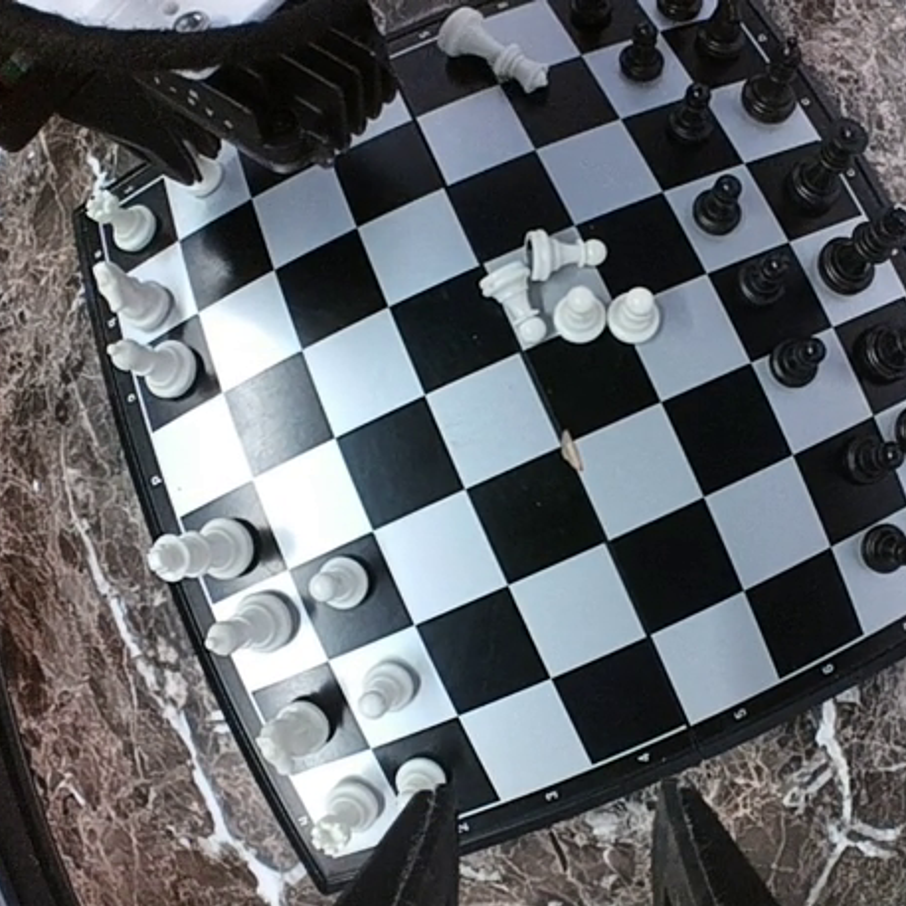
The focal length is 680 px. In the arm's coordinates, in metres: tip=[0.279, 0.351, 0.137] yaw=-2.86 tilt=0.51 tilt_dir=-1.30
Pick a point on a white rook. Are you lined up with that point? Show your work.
White rook: pixel (169, 366)
Where the gripper would land: (553, 670)
Error right in the picture ≈ -0.127 m
Error up in the picture ≈ 0.095 m
Picture right, in the arm's axes = (cos(yaw), sin(yaw)) = (cos(-2.86), sin(-2.86)) = (-0.961, -0.278)
Picture up, in the arm's axes = (-sin(yaw), cos(yaw)) = (0.278, -0.961)
Move = error right × picture right + error up × picture up = -0.127 × (-0.961, -0.278) + 0.095 × (0.278, -0.961) = (0.148, -0.056) m
Target = tip + move = (0.279, 0.351) + (0.148, -0.056) = (0.427, 0.295) m
Length of the move = √(0.148² + (-0.056)²) = 0.158 m
Lined up (within 0.02 m)? 0.158 ≥ 0.02, so no
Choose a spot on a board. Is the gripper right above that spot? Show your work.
Board: pixel (608, 618)
Where the gripper would land: (553, 670)
Error right in the picture ≈ 0.016 m
Error up in the picture ≈ 0.016 m
Picture right, in the arm's axes = (cos(yaw), sin(yaw)) = (cos(-2.86), sin(-2.86)) = (-0.961, -0.278)
Picture up, in the arm's axes = (-sin(yaw), cos(yaw)) = (0.278, -0.961)
Move = error right × picture right + error up × picture up = 0.016 × (-0.961, -0.278) + 0.016 × (0.278, -0.961) = (-0.011, -0.020) m
Target = tip + move = (0.279, 0.351) + (-0.011, -0.020) = (0.268, 0.331) m
Length of the move = √((-0.011)² + (-0.020)²) = 0.023 m
Lined up (within 0.02 m)? 0.023 ≥ 0.02, so no
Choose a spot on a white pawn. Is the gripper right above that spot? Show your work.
White pawn: pixel (222, 548)
Where the gripper would land: (553, 670)
Error right in the picture ≈ -0.102 m
Error up in the picture ≈ 0.036 m
Picture right, in the arm's axes = (cos(yaw), sin(yaw)) = (cos(-2.86), sin(-2.86)) = (-0.961, -0.278)
Picture up, in the arm's axes = (-sin(yaw), cos(yaw)) = (0.278, -0.961)
Move = error right × picture right + error up × picture up = -0.102 × (-0.961, -0.278) + 0.036 × (0.278, -0.961) = (0.108, -0.006) m
Target = tip + move = (0.279, 0.351) + (0.108, -0.006) = (0.387, 0.345) m
Length of the move = √(0.108² + (-0.006)²) = 0.108 m
Lined up (within 0.02 m)? 0.108 ≥ 0.02, so no
